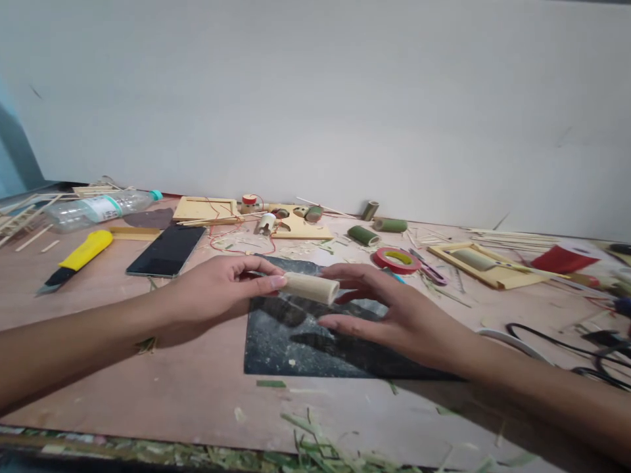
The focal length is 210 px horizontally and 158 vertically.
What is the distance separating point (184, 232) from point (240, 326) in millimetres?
256

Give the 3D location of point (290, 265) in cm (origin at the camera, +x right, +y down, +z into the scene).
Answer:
(-4.3, 6.4, 34.6)

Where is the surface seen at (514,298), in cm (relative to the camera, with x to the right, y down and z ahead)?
(29.8, 12.9, 41.6)

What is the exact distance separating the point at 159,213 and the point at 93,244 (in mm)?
174

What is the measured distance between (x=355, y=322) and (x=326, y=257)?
0.630 feet

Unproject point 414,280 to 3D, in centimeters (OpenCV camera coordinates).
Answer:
(15.4, 9.5, 39.5)

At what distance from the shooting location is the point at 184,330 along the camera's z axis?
0.204 meters

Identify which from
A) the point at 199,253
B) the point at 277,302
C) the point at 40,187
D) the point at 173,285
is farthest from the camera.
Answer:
the point at 40,187

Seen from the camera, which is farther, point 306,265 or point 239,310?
point 306,265

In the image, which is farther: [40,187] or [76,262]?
[40,187]

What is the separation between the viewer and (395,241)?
51.3cm

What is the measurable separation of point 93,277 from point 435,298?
49.7 centimetres

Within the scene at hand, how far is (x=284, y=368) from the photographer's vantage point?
203 mm

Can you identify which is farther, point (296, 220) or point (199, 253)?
point (296, 220)

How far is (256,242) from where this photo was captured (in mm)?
386

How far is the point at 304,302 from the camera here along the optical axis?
0.284m

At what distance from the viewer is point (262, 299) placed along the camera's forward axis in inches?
10.56

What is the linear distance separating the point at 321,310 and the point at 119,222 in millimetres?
442

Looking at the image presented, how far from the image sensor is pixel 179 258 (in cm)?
28.6

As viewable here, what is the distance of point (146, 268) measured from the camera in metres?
0.252

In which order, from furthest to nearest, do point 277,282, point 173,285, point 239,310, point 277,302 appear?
point 277,302 > point 239,310 > point 277,282 > point 173,285

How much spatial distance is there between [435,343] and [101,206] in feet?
1.769

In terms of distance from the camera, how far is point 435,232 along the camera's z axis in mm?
601
